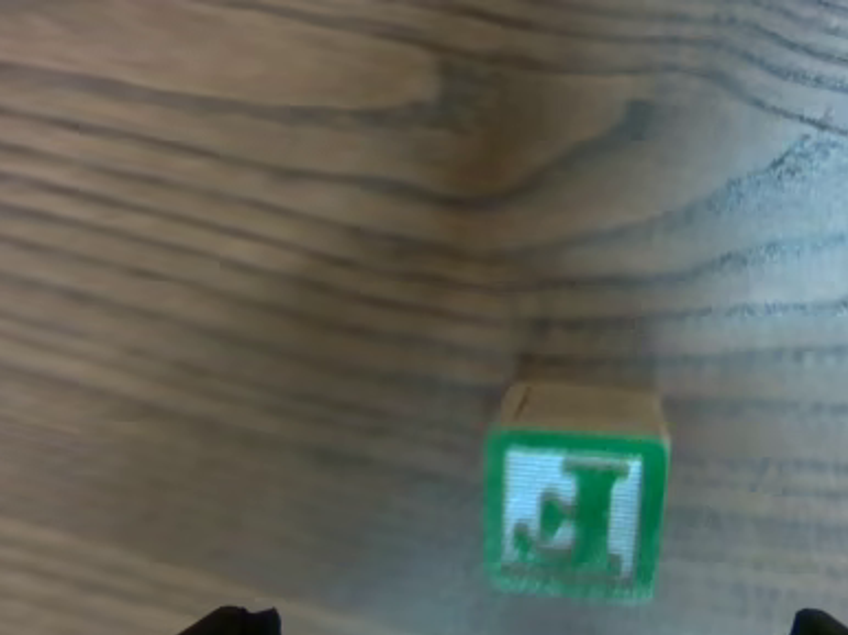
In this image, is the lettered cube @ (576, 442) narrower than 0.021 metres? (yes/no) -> No
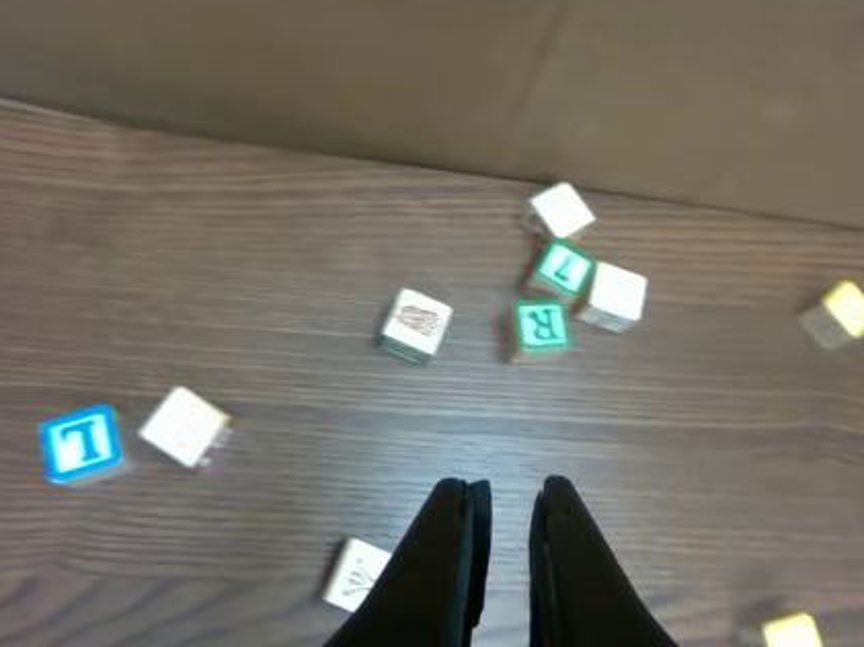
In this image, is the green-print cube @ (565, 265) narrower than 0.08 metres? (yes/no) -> Yes
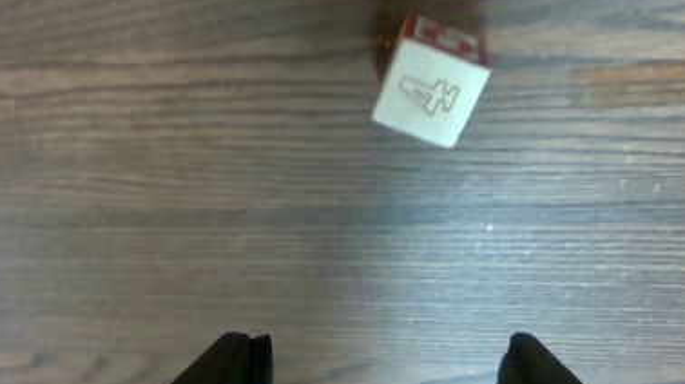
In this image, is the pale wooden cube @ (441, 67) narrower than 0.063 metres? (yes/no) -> Yes
